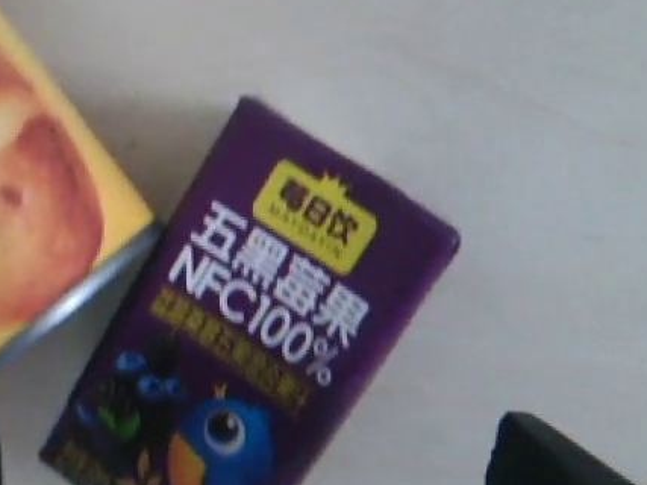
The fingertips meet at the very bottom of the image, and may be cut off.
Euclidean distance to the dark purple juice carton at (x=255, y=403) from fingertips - 3 cm
